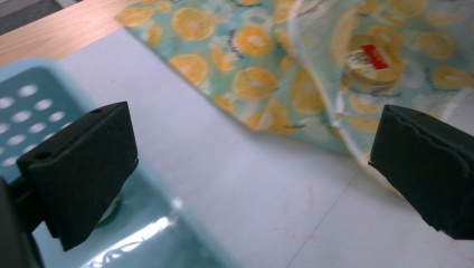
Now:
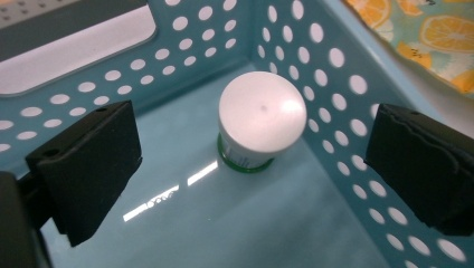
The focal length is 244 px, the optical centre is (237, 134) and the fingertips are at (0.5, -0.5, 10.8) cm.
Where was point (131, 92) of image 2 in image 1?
out of view
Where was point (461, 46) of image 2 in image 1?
[256, 93]
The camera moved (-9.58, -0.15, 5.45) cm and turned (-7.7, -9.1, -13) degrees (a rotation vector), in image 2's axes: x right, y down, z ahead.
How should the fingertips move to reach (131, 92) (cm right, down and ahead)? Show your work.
Match in image 1: out of view, so can't triangulate
Estimated depth ~ 15.2 cm
Right of the camera = (x - centre x) * depth / focal length = (131 - 237) * 15.2 / 244 = -6.6 cm
Down from the camera = (y - centre y) * depth / focal length = (92 - 134) * 15.2 / 244 = -2.6 cm
From the fingertips = (right, down, depth) - fingertips = (-6.6, -2.6, 15.2) - (0.5, -0.5, 10.8) = (-7.1, -2.1, 4.4) cm
Between the fingers? no
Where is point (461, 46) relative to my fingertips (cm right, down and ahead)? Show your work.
Match in image 1: (256, 93)
Lens distortion: small
Without the rotation = (256, 93) rotated by (7.7, 9.1, 13) degrees = (310, 67)
Shift in x = 310 - 461 = -151 px
Pixels from centre = 310 - 237 = 73 px
Depth = (focal length * move right - pixels from centre * move ahead) / shift = (244 * (-9.58) - 73 * 5.45) / (-151) = (-2337.52 - 397.85) / (-151) = -2735.37 / (-151) = 18.1 cm
Right of the camera ~ 16.8 cm
Down from the camera ~ -6.6 cm
From the fingertips = (right, down, depth) - fingertips = (16.8, -6.6, 18.1) - (0.5, -0.5, 10.8) = (16.3, -6.1, 7.3) cm
Between the fingers? no
